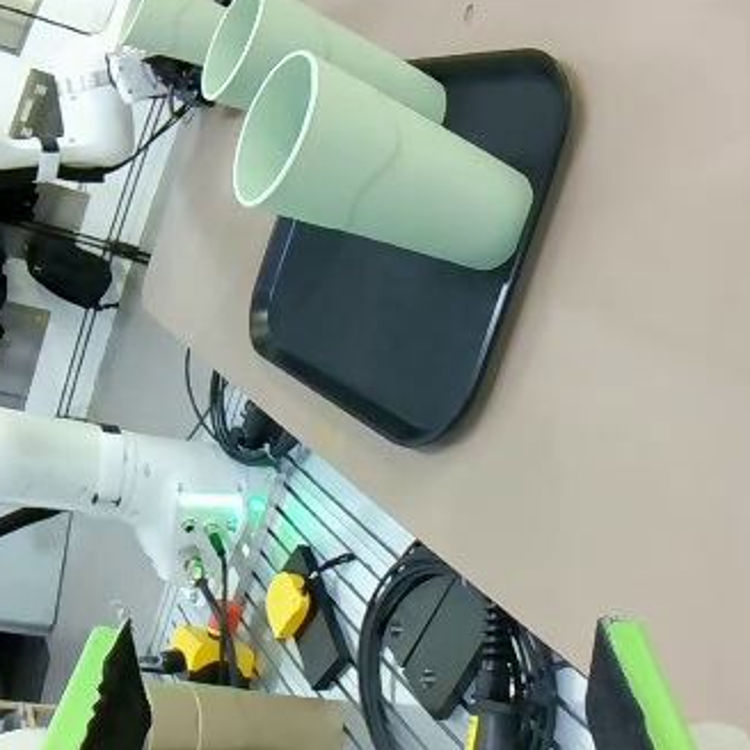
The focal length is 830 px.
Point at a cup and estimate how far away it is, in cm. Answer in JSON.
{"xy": [332, 156], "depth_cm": 39.0}
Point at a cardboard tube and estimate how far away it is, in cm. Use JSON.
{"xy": [206, 723], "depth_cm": 69.0}
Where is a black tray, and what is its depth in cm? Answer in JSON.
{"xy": [383, 328], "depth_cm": 58.2}
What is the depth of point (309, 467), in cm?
91.5
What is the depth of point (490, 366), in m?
0.478
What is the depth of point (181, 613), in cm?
101.4
